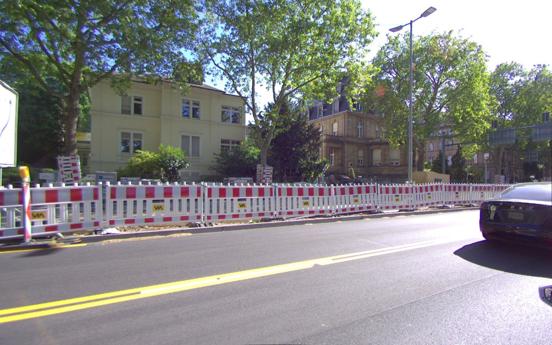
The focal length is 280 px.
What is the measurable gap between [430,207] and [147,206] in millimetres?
15525

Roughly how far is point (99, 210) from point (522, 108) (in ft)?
168

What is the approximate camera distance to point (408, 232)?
293 inches

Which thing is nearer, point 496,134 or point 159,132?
point 159,132

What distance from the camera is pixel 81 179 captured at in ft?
67.5

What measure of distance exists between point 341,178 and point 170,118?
1725 cm

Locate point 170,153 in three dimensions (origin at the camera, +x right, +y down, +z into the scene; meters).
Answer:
(-8.84, -1.70, 23.32)

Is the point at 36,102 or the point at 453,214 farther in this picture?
the point at 36,102

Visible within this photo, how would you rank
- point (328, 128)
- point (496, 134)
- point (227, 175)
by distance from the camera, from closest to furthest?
point (227, 175) → point (496, 134) → point (328, 128)

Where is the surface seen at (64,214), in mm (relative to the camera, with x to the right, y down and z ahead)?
(-10022, 1799, 13307)

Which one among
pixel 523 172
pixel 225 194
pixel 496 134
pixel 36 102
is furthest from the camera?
pixel 523 172

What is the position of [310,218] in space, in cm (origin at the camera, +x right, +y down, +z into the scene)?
(102, 133, 881)

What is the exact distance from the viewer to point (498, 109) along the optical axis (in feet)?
129

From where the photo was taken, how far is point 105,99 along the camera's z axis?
25715mm

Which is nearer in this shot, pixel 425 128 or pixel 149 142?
pixel 149 142

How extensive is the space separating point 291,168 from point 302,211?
88.3 feet

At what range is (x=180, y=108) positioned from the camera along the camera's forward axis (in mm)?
27820

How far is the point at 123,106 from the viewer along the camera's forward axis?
26614 mm

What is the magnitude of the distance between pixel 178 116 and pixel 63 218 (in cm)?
1738

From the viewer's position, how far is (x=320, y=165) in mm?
30304

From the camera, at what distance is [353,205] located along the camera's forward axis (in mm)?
10168

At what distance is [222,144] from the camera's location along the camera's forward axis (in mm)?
32591

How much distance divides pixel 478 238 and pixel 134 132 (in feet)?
92.1
